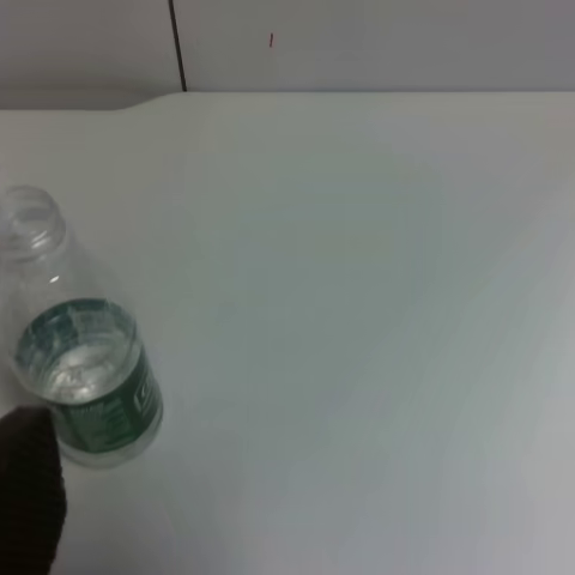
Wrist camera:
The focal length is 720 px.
**Question:** Is the gripper lined up with the bottle at <66, 332> to within 5 centimetres?
**Answer:** no

**Question:** How much more must the gripper move forward for its fingers to be level with the bottle at <66, 332> (cm)? Round it. Don't use digits.
**Answer:** eighteen centimetres

